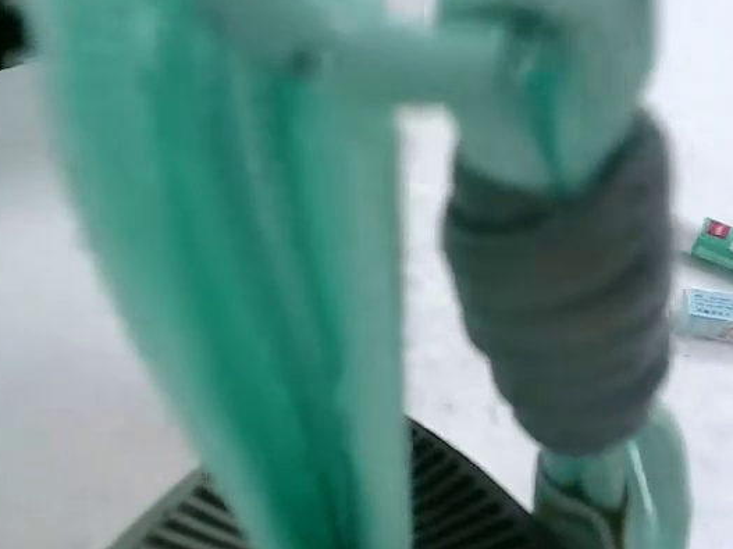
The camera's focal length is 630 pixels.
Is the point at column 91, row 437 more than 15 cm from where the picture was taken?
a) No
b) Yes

b

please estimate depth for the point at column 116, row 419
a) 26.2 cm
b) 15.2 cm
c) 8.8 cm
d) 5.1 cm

a

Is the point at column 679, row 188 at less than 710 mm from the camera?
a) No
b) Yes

b

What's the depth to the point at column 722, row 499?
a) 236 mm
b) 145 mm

a

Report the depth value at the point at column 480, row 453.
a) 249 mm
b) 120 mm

a

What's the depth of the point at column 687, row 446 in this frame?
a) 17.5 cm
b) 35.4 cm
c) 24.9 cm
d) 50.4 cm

c

